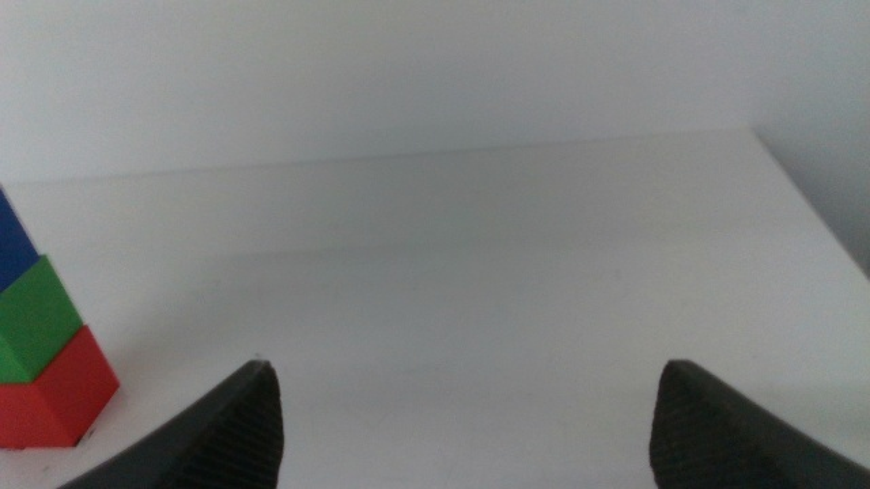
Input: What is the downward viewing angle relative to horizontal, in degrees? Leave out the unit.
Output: 33
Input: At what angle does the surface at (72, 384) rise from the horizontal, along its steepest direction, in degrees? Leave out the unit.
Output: 81
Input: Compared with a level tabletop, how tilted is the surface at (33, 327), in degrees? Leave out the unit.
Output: 90
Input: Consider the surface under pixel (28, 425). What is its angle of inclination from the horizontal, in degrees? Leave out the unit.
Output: 83
